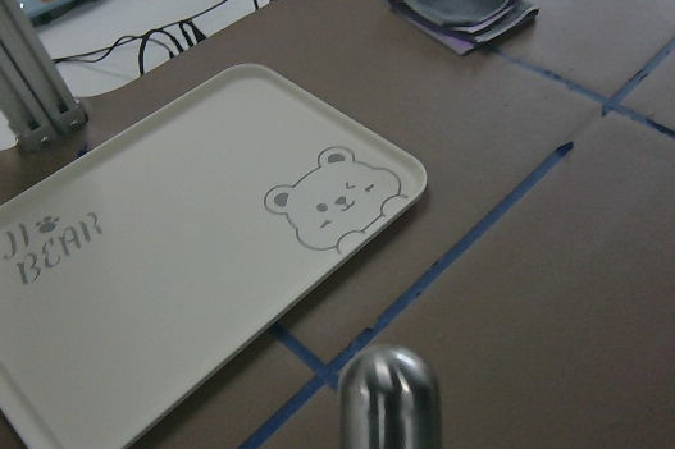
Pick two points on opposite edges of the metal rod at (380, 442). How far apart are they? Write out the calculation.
Actual span: about 2.2 cm
Edge pixels: (341, 443), (440, 442)
Span in pixels = sqrt((440 - 341)^2 + (443 - 442)^2) = 99 px
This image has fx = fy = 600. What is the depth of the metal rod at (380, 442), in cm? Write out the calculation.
Depth = focal length * actual span / span in pixels = 600 * 2.2 / 99 = 13.3 cm
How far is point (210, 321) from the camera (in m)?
0.46
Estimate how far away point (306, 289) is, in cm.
46.3
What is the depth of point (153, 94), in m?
0.63
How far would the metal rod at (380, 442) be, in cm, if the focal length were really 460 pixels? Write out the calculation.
Depth = focal length * actual span / span in pixels = 460 * 2.2 / 99 = 10.2 cm
